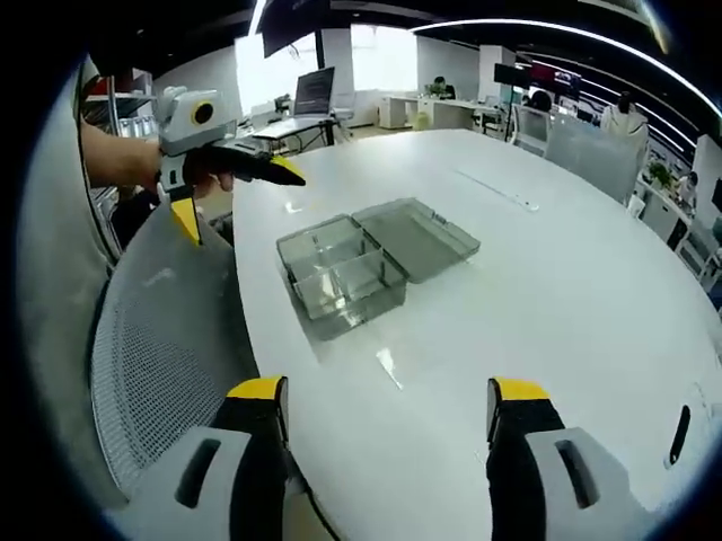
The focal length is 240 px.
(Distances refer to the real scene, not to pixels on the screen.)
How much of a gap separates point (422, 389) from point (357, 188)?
0.448 metres

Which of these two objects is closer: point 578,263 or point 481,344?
point 481,344

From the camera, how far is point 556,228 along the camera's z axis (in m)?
0.400

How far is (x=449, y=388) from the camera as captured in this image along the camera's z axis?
0.209 m

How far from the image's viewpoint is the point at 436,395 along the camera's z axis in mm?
205

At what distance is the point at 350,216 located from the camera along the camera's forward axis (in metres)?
0.351

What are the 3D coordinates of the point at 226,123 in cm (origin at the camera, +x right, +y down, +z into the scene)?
(-17.2, -16.9, 18.4)

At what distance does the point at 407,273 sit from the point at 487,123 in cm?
452.0

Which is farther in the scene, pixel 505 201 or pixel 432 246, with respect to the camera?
pixel 505 201

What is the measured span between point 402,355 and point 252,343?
17.9 centimetres

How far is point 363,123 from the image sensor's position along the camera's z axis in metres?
4.184

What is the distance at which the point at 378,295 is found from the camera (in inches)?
9.58

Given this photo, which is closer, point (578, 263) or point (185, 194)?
point (185, 194)

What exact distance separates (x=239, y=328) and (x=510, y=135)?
4360mm

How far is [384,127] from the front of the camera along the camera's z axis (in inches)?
166.31

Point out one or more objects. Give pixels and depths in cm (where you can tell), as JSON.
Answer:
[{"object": "round white table", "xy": [542, 282], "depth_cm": 29.8}, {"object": "grey mesh chair", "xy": [158, 349]}]

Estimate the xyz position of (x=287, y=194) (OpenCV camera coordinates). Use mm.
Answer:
(-229, -197, 532)

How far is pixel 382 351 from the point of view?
0.798 ft
